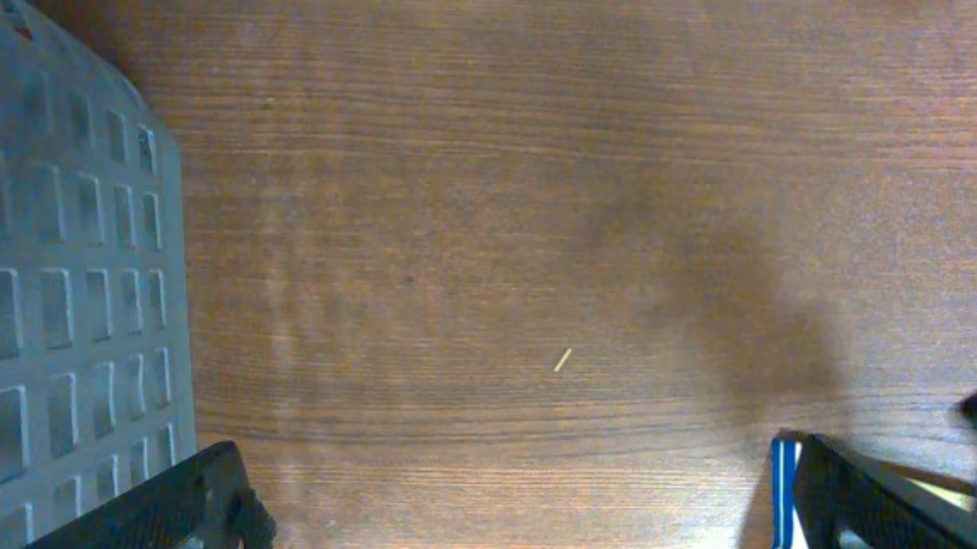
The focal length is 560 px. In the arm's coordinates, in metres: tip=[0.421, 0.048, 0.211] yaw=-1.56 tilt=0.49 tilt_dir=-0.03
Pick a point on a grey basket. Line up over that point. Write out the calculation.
Grey basket: pixel (86, 394)
Going straight down, the gripper lands at: (515, 345)
Error right in the picture ≈ -0.170 m
Error up in the picture ≈ -0.012 m
Picture right, in the arm's axes = (cos(yaw), sin(yaw)) = (cos(-1.56), sin(-1.56)) = (0.011, -1.000)
Picture up, in the arm's axes = (-sin(yaw), cos(yaw)) = (1.000, 0.011)
Move = error right × picture right + error up × picture up = -0.170 × (0.011, -1.000) + (-0.012) × (1.000, 0.011) = (-0.014, 0.170) m
Goal = tip + move = (0.421, 0.048) + (-0.014, 0.170) = (0.407, 0.218) m
Length of the move = √((-0.014)² + 0.170²) = 0.171 m
Lined up already (within 0.02 m)? 0.171 ≥ 0.02, so no
